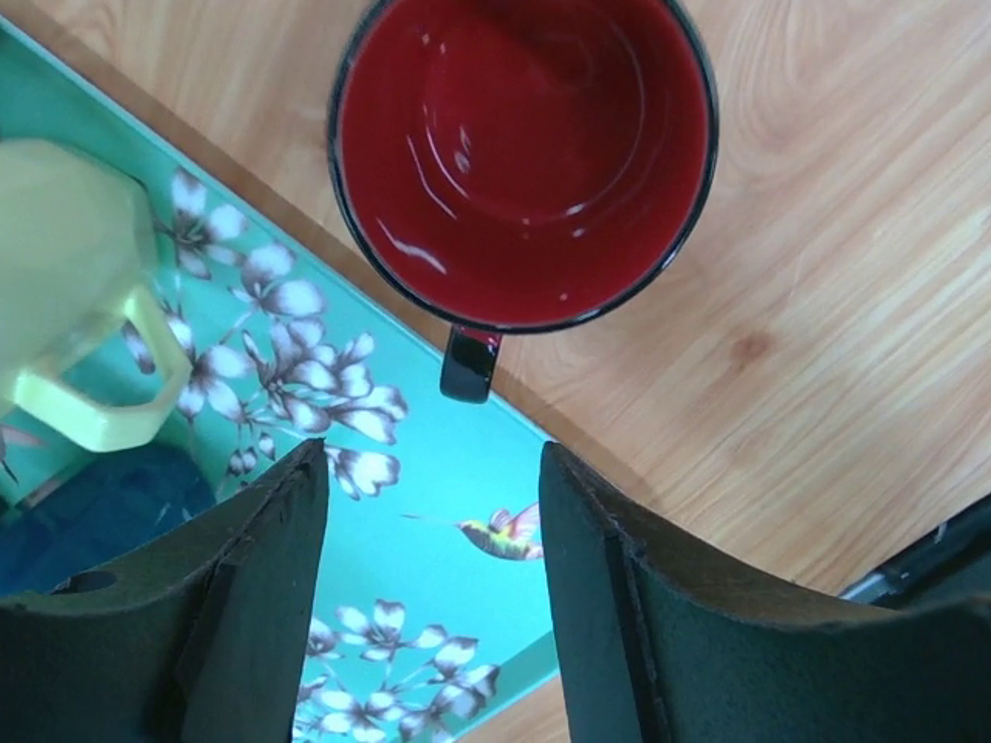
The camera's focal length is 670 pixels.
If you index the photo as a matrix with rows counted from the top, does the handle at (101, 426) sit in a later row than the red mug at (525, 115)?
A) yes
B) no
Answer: A
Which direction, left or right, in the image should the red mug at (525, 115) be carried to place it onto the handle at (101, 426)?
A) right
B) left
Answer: B
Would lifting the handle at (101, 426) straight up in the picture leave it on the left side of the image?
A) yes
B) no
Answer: A
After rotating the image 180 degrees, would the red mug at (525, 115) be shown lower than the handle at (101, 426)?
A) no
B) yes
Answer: B
